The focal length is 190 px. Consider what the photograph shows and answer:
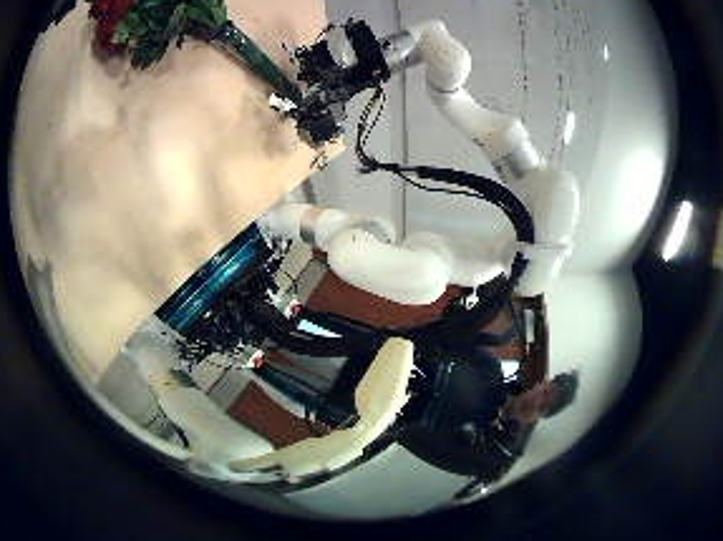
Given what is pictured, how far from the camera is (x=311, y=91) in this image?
0.666ft

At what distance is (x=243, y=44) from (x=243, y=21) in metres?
0.10

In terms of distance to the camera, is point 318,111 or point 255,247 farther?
point 255,247

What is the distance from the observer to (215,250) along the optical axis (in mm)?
328

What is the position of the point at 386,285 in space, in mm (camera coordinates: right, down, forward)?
(35, 22, 285)

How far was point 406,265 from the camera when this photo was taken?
0.27 meters

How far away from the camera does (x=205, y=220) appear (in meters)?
0.28

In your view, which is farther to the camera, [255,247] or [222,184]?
[255,247]

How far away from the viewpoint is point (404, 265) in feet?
0.89

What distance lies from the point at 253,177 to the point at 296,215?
124 mm

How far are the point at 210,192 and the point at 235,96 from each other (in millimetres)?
186

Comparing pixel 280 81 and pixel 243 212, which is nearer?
pixel 280 81

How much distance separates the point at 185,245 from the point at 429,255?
39.8cm

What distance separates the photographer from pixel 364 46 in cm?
13.7

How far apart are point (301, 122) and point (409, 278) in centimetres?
28.2

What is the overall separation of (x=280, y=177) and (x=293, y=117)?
17.9 cm

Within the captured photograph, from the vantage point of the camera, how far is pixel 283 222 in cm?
41.2

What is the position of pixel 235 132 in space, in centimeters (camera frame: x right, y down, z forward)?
(-24.0, -22.5, 24.2)

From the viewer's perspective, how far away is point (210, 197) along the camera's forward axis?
10.67 inches

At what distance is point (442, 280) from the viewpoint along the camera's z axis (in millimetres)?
277

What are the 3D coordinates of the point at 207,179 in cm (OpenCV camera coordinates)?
(-27.3, -12.6, 25.1)
